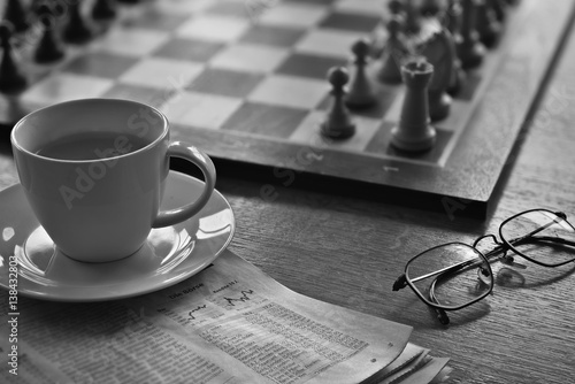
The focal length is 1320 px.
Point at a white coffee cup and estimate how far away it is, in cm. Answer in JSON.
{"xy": [100, 175], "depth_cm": 62.4}
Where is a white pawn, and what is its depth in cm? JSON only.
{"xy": [338, 108], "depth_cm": 84.7}
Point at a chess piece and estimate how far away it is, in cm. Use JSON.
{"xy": [414, 109], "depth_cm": 81.7}
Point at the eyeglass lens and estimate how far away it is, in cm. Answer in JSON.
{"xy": [451, 275], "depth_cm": 69.0}
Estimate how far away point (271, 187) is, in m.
0.780
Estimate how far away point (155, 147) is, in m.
0.641
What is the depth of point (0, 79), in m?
0.915
